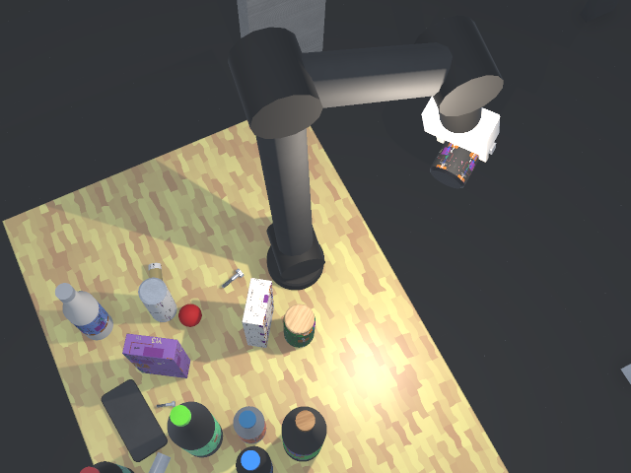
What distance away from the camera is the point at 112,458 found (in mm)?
1332

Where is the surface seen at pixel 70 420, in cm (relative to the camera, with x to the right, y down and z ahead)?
(-76.0, 57.0, 219.8)

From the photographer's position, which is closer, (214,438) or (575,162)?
(214,438)

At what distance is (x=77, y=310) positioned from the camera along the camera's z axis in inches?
49.71

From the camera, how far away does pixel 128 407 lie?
1360 millimetres

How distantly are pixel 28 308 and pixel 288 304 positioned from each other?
124.7cm

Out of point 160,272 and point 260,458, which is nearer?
point 260,458

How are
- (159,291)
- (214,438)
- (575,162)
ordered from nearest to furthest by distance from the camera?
1. (214,438)
2. (159,291)
3. (575,162)

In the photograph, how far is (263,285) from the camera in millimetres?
1282

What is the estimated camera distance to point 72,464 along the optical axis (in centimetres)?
215.0

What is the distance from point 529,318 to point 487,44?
3.623ft

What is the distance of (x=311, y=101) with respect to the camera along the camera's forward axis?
825mm

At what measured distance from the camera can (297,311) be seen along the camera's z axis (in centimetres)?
133.0

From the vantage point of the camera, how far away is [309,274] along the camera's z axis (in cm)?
141.9

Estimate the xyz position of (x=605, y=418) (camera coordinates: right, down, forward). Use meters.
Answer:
(0.921, 0.577, 2.250)

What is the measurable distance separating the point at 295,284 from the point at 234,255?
152 mm

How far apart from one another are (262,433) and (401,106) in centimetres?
165.6
